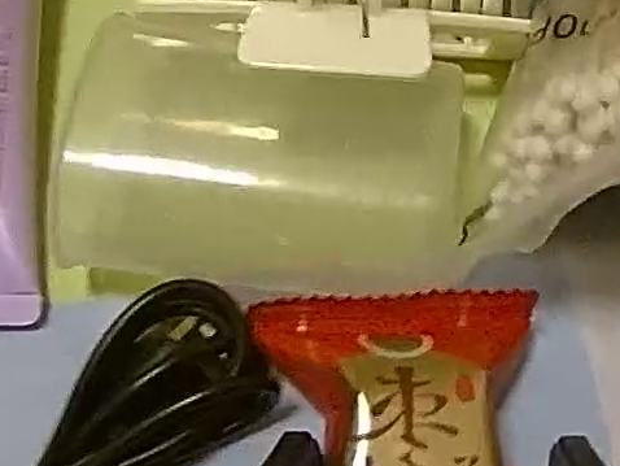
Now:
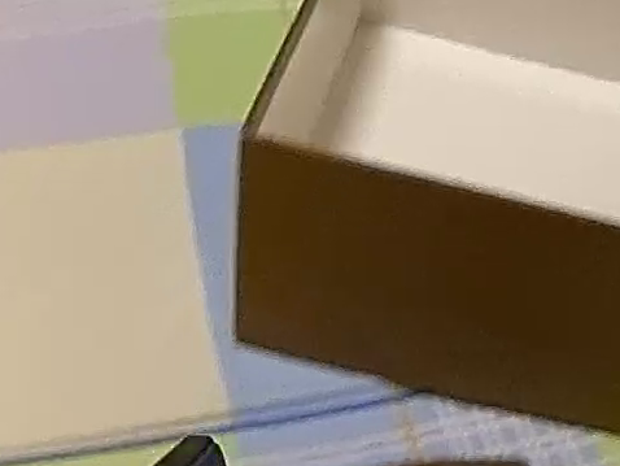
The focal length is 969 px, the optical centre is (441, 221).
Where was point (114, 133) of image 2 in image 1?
out of view
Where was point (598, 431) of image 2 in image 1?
out of view
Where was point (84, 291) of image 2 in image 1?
out of view
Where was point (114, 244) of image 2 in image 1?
out of view
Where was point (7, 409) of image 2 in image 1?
out of view
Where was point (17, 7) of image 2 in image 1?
out of view
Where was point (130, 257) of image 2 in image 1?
out of view
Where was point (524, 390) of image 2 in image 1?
out of view
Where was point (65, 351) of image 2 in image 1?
out of view
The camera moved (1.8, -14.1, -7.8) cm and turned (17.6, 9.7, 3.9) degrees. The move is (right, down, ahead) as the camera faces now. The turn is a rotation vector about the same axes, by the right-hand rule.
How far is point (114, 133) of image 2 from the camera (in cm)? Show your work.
Match in image 1: out of view, so can't triangulate
Depth by eye ≈ 46.8 cm
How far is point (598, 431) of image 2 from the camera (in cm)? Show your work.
Match in image 1: out of view, so can't triangulate
Depth by eye ≈ 40.1 cm
